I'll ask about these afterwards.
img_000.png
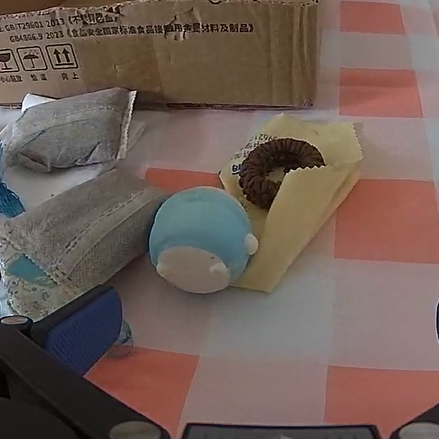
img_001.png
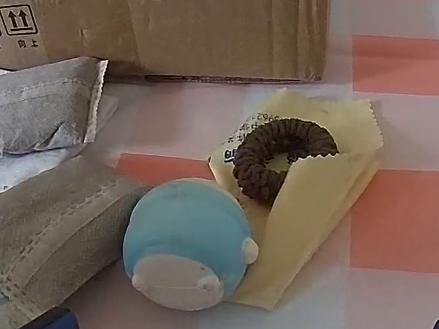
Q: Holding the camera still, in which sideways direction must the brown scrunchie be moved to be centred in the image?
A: Left
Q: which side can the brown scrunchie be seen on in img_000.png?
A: Right
